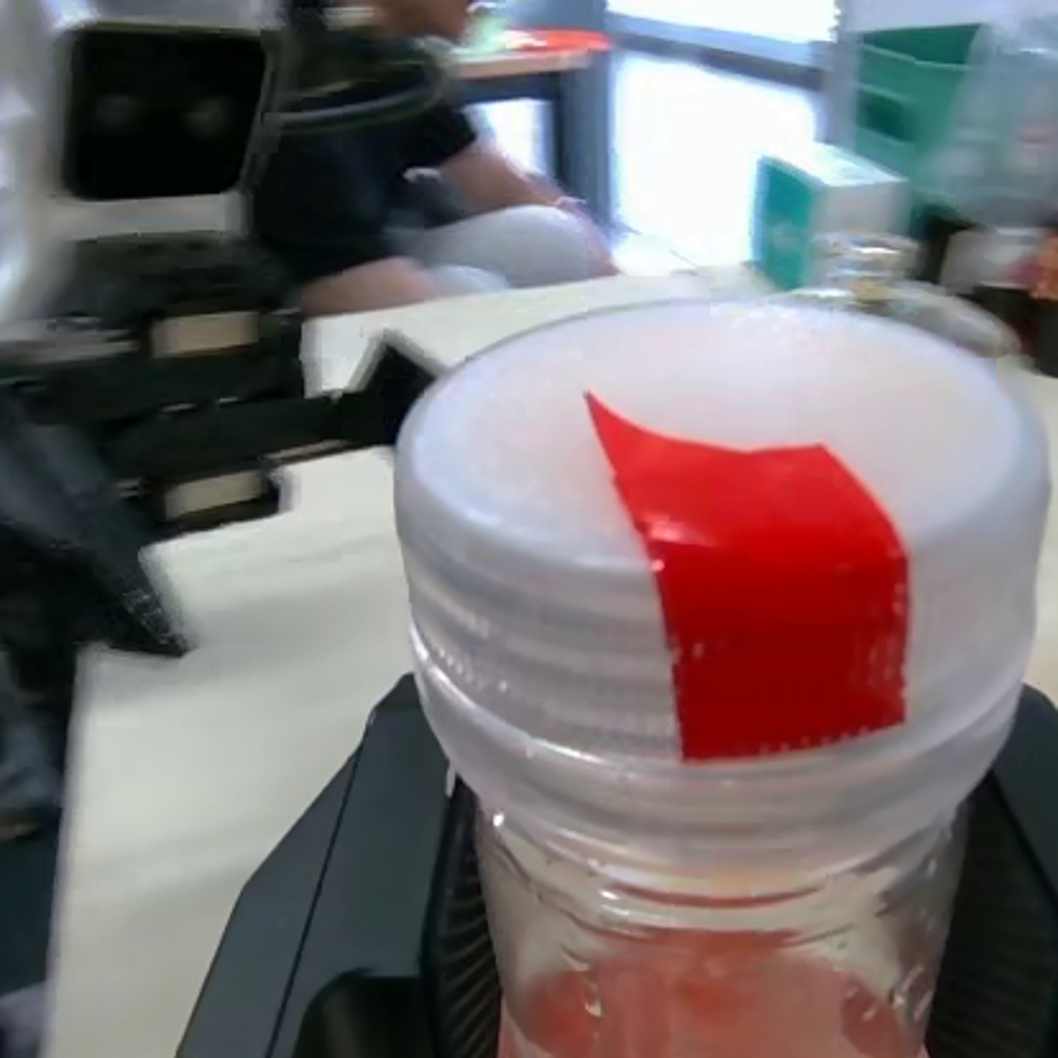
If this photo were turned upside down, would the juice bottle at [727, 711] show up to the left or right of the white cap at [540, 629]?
Left.
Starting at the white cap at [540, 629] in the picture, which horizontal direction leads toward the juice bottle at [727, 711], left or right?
Right.
